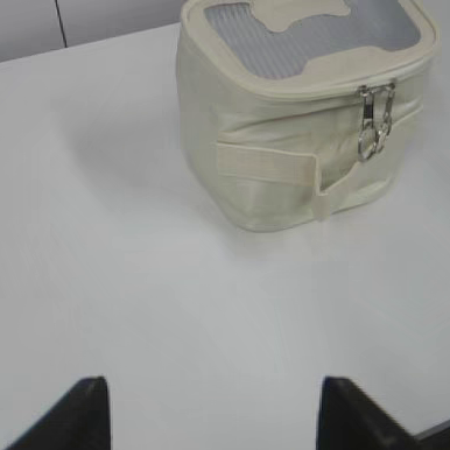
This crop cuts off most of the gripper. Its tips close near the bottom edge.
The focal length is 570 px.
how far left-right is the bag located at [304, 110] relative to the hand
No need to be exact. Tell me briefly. 6cm to the right.
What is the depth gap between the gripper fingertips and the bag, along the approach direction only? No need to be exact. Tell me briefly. 29cm forward.
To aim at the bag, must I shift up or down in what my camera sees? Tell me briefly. In the picture, up.
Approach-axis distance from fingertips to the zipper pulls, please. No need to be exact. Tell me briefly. Around 32cm to go.
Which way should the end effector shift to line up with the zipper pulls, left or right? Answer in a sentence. For the zipper pulls, it's right.
